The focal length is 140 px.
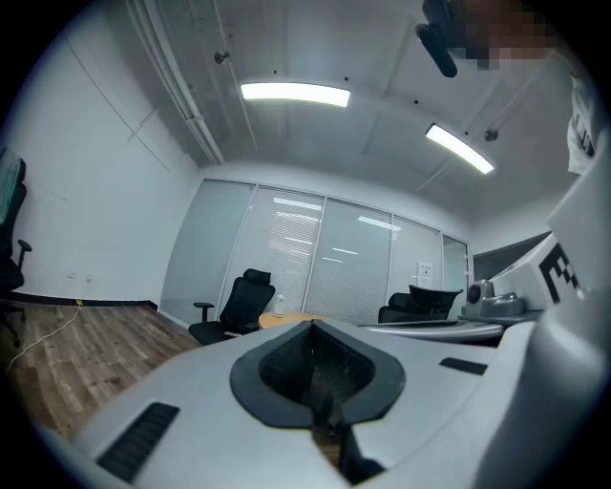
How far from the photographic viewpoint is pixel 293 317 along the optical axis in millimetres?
1209

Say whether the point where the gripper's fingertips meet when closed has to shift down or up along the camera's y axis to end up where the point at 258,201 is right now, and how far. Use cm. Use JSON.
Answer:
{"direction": "up", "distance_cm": 68.2}

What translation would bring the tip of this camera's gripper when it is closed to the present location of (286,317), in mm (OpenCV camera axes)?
(-188, 572, 1051)

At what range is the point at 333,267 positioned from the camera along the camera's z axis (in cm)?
174.0

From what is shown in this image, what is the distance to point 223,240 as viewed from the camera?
1.795 metres

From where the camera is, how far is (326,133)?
2.053 m

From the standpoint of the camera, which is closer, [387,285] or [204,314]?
[204,314]

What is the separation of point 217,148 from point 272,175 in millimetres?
1028

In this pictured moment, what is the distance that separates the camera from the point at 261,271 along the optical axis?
1.647 m

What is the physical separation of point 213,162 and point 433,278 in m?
4.113

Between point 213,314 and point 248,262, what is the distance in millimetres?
836

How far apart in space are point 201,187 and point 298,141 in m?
1.872

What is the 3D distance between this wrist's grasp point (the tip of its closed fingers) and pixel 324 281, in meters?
1.641

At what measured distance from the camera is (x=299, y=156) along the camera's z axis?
2.186 m

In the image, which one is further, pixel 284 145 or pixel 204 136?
pixel 284 145

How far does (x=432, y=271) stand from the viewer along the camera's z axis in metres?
1.757

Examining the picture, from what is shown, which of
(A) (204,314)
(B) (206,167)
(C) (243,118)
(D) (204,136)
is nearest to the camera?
(A) (204,314)

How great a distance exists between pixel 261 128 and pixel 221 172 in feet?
3.494

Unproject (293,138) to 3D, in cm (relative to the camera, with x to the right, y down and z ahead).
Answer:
(-25.8, -197.5, 226.2)

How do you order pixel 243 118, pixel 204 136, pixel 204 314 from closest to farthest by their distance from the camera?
pixel 204 314
pixel 204 136
pixel 243 118

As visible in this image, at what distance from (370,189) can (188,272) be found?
298.1 centimetres

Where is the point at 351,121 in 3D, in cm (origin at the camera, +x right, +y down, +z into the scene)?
(68.2, -191.9, 176.0)

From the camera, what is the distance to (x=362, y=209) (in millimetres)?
1971

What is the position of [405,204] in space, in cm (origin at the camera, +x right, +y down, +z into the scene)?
(159.2, -66.6, 203.4)

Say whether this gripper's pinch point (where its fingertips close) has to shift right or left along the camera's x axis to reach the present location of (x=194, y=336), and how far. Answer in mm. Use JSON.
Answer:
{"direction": "left", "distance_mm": 896}

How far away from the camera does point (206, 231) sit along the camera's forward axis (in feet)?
5.974
